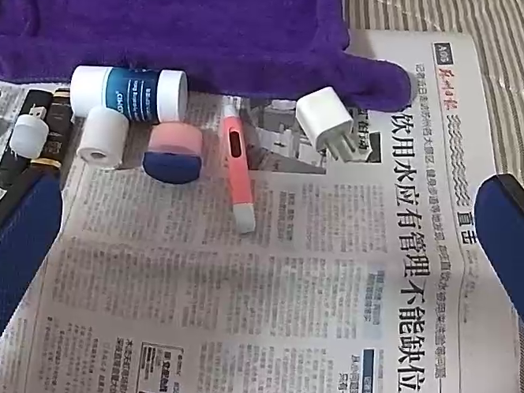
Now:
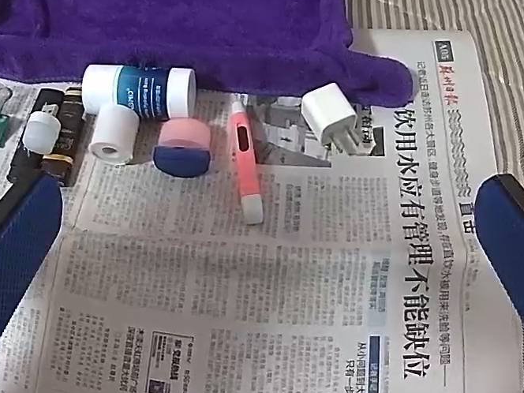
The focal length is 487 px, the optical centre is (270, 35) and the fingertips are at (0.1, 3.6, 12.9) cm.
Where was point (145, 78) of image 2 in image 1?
[135, 80]
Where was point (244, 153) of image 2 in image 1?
[236, 159]
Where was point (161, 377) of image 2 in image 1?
[150, 389]
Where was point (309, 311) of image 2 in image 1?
[302, 323]
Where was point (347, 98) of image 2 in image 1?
[343, 102]
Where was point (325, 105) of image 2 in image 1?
[321, 110]
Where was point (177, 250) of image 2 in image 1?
[168, 260]
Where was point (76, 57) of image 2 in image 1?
[65, 57]
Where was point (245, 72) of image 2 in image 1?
[238, 75]
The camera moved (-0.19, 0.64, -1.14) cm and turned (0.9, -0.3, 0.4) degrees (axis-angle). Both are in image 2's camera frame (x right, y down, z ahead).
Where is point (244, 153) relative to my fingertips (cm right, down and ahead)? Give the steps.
Match in image 1: (236, 159)
Lens distortion: too large to triangulate
Depth ≈ 30.0 cm
Right of the camera = (x − centre x) × depth ÷ focal length = (244 − 270) × 30.0 ÷ 487 = -1.6 cm
Down from the camera = (y − centre y) × depth ÷ focal length = (153 − 35) × 30.0 ÷ 487 = 7.3 cm
Offset = (right, down, depth) − fingertips = (-1.6, 7.3, 30.0) − (0.1, 3.6, 12.9) = (-1.7, 3.7, 17.1) cm
Would the fingertips close on that exact spot? no
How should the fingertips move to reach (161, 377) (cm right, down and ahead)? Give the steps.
Match in image 1: (150, 389)
Lens distortion: too large to triangulate
Depth ≈ 21.2 cm
Right of the camera ≈ -5.9 cm
Down from the camera ≈ 18.6 cm
Offset = (right, down, depth) − fingertips = (-5.9, 18.6, 21.2) − (0.1, 3.6, 12.9) = (-6.0, 15.0, 8.3) cm
Would the fingertips close on that exact spot? no
